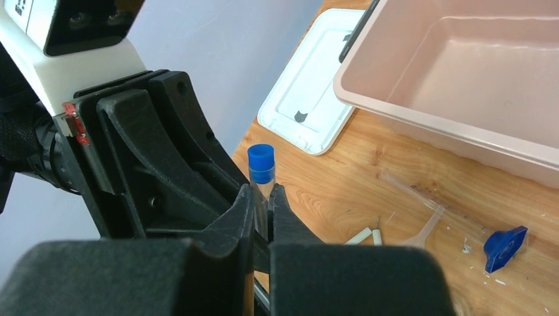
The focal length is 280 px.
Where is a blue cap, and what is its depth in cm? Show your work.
Location: (261, 151)
Opposite edges: (260, 144), (262, 183)
Span in the image = sqrt((262 - 260)**2 + (183 - 144)**2) = 39 px
Actual span ~ 1.8 cm
Distance from the camera = focal length * actual span / span in the image = 280 * 1.8 / 39 = 12.9 cm
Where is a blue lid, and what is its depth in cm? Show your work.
Location: (503, 243)
Opposite edges: (486, 263), (518, 226)
Span in the image = sqrt((518 - 486)**2 + (263 - 226)**2) = 49 px
Actual span ~ 4.8 cm
Distance from the camera = focal length * actual span / span in the image = 280 * 4.8 / 49 = 27.4 cm
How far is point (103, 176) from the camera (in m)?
0.136
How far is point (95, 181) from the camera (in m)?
0.141
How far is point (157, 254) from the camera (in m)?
0.033
